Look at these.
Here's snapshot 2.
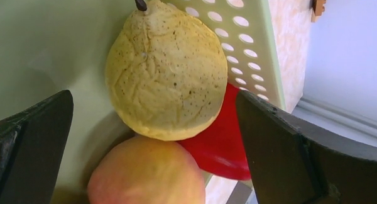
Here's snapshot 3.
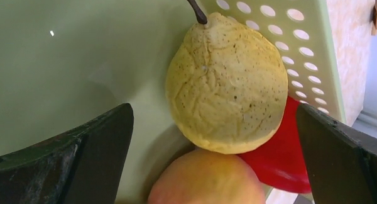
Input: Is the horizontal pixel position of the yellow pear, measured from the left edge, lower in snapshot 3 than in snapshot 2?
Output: no
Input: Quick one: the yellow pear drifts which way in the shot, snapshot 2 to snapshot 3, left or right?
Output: right
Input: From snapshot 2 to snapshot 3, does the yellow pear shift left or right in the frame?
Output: right
